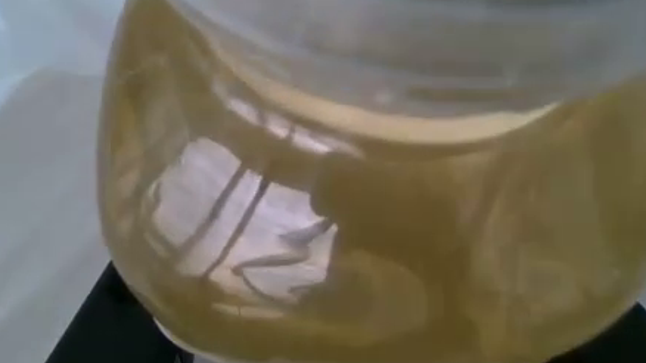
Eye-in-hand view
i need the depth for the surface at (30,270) 20.1 centimeters
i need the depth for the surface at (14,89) 24.7 centimeters
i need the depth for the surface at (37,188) 22.0 centimeters
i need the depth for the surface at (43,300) 19.5 centimeters
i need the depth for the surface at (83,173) 22.3 centimeters
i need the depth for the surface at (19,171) 22.4 centimeters
